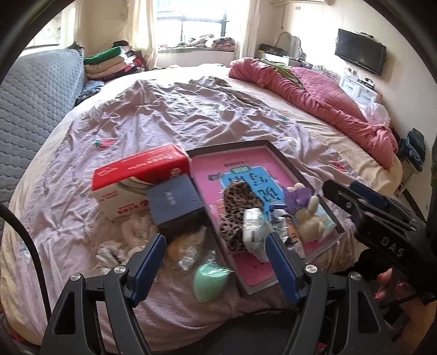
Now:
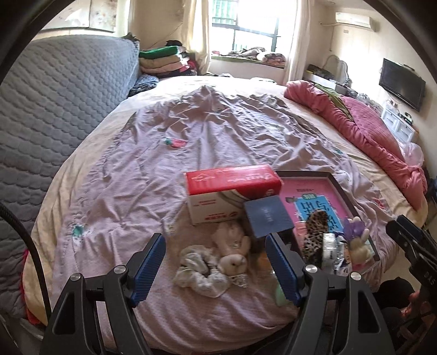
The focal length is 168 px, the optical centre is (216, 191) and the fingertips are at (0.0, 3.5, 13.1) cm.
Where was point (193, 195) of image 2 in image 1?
[95, 190]
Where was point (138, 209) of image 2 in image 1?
[67, 214]
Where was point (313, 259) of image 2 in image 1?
[237, 243]
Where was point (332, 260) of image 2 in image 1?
[256, 243]
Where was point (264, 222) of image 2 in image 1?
[166, 206]
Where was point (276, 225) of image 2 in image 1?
[180, 208]
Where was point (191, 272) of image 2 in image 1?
[101, 268]
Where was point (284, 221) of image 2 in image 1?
[190, 201]
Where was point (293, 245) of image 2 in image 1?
[209, 229]
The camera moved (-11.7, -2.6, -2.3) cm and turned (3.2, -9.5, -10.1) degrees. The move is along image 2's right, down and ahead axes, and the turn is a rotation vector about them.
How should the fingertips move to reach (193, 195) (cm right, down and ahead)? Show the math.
Match in image 1: (95, 190)
Lens distortion: too large to triangulate
Depth ≈ 27.3 cm
Right of the camera ≈ -3.9 cm
Down from the camera ≈ 0.7 cm
Offset = (right, down, depth) - fingertips = (-3.9, 0.7, 27.3) - (0.0, 3.5, 13.1) = (-3.9, -2.8, 14.2) cm
Is that point where the fingertips would close? no
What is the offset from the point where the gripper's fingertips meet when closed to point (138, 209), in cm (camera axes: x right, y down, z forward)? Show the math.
Match in image 1: (67, 214)
Lens distortion: too large to triangulate
Depth ≈ 32.7 cm
Right of the camera ≈ -16.7 cm
Down from the camera ≈ 3.8 cm
Offset = (right, down, depth) - fingertips = (-16.7, 3.8, 32.7) - (0.0, 3.5, 13.1) = (-16.7, 0.3, 19.6) cm
Is that point where the fingertips would close? no
